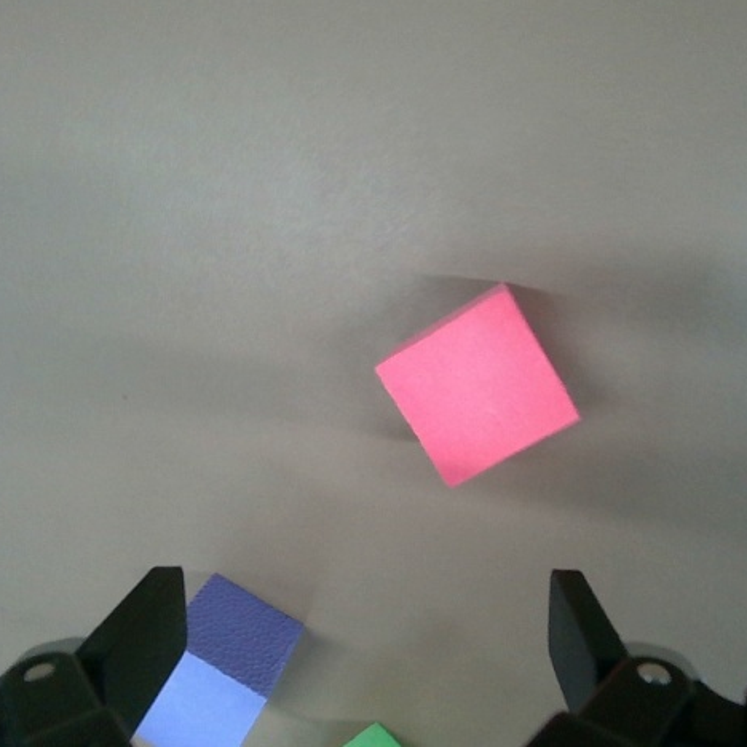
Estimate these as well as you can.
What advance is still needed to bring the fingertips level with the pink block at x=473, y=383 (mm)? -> Around 89 mm forward.
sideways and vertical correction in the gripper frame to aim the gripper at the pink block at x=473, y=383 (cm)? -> It's 3.7 cm to the right and 4.9 cm up.
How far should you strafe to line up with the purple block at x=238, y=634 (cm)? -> I'd say 7.6 cm to the left.
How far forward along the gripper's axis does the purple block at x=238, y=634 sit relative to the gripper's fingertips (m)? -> About 0.147 m.
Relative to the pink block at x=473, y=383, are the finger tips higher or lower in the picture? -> In the picture, the finger tips appear lower than the pink block at x=473, y=383.
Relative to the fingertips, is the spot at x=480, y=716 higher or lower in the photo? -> In the photo, the spot at x=480, y=716 appears lower than the fingertips.
